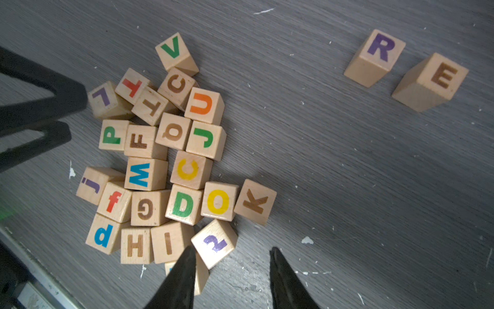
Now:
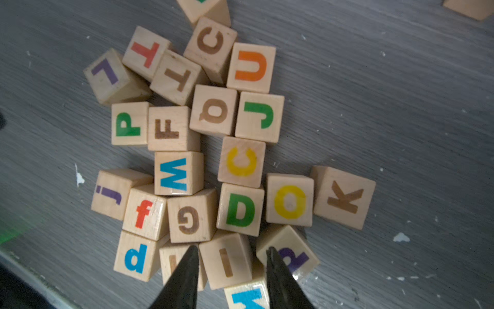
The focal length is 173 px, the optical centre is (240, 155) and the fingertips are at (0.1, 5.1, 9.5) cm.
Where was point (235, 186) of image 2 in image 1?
[181, 187]
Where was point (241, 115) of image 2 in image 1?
[191, 136]
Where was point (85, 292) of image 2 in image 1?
[61, 265]
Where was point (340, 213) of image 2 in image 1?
[251, 213]
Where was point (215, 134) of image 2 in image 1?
[173, 148]
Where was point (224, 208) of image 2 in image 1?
[172, 202]
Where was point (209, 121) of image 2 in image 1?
[169, 138]
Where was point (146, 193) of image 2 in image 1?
[118, 186]
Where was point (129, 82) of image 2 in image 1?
[118, 105]
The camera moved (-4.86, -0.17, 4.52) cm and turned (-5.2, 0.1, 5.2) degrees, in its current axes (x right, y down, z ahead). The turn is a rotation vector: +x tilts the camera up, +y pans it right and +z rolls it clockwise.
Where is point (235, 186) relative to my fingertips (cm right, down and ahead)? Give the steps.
In image 1: (181, 187)
Lens distortion: small
Corrected for the turn = (181, 187) rotated by (5.2, -0.1, -5.2) degrees = (184, 176)
Shift in x = 184 - 235 = -51 px
Pixels from centre = 184 - 240 = -56 px
Depth = (focal length · move right - pixels from centre · move ahead) / shift = (173 · (-4.86) - (-56) · 4.52) / (-51) = (-840.78 - (-253.12)) / (-51) = -587.66 / (-51) = 11.5 cm
Right of the camera ≈ -0.3 cm
Down from the camera ≈ 1.9 cm
Offset = (right, down, depth) - fingertips = (-0.3, 1.9, 11.5) - (0.1, 5.1, 9.5) = (-0.4, -3.2, 2.0) cm
If I closed now, would that point be between the fingertips? no
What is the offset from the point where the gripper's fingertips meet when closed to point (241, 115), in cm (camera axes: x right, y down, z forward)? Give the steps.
In image 1: (191, 136)
Lens distortion: small
Corrected for the turn = (191, 136) rotated by (5.2, -0.1, -5.2) degrees = (188, 125)
Shift in x = 188 - 241 = -53 px
Pixels from centre = 188 - 240 = -52 px
Depth = (focal length · move right - pixels from centre · move ahead) / shift = (173 · (-4.86) - (-52) · 4.52) / (-53) = (-840.78 - (-235.04)) / (-53) = -605.74 / (-53) = 11.4 cm
Right of the camera = (x - centre x) · depth / focal length = (241 - 240) · 11.4 / 173 = 0.1 cm
Down from the camera = (y - centre y) · depth / focal length = (115 - 155) · 11.4 / 173 = -2.6 cm
Offset = (right, down, depth) - fingertips = (0.1, -2.6, 11.4) - (0.1, 5.1, 9.5) = (0.0, -7.7, 1.9) cm
If I closed now, would that point be between the fingertips? no
